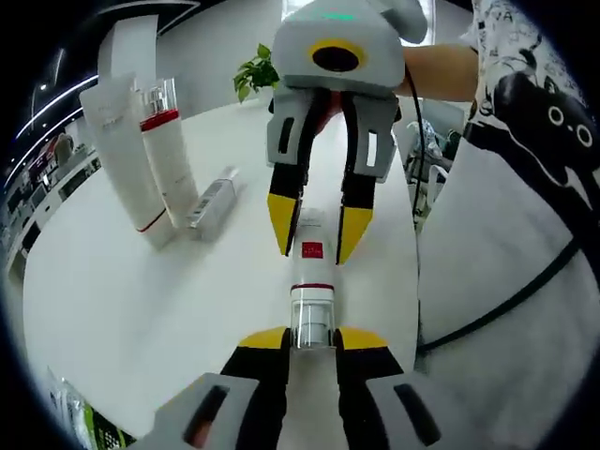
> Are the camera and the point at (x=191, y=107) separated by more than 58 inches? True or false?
True
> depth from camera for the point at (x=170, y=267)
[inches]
Approximately 6.2 inches.
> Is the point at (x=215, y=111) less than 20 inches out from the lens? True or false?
False
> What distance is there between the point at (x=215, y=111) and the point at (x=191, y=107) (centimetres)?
About 192.3 centimetres.
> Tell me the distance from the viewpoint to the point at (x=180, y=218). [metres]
Depth: 0.194 metres.
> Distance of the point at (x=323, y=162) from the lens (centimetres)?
32.3 centimetres from the camera.
